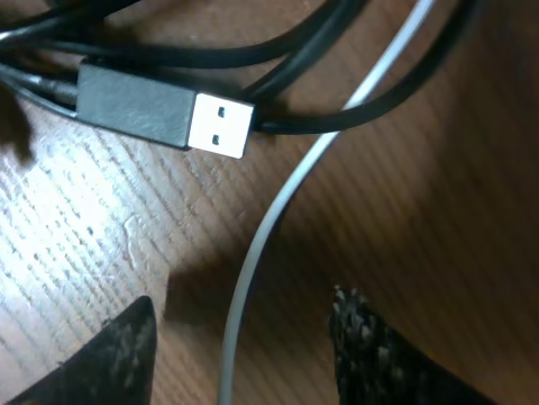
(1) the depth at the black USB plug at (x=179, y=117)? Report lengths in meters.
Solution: I'd say 0.081 m.
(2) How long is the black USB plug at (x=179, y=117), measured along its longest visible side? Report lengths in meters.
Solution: Somewhere around 0.040 m.
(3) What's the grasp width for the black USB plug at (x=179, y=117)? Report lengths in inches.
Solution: Somewhere near 0.5 in.
